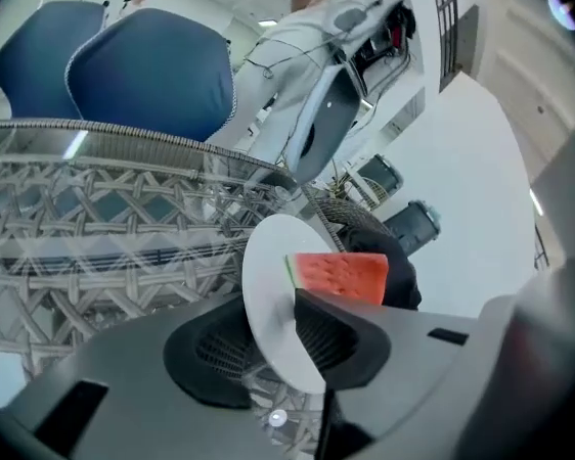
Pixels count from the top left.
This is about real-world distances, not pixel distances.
how far apart the spot at (401, 191) and the spot at (348, 140)
Reply in plain English.
~123.4 cm
Give a pixel on a watermelon, and its distance along the optical axis in cm. (Use "skip" if it's out of view.)
(339, 276), 12.6 cm
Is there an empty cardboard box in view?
no
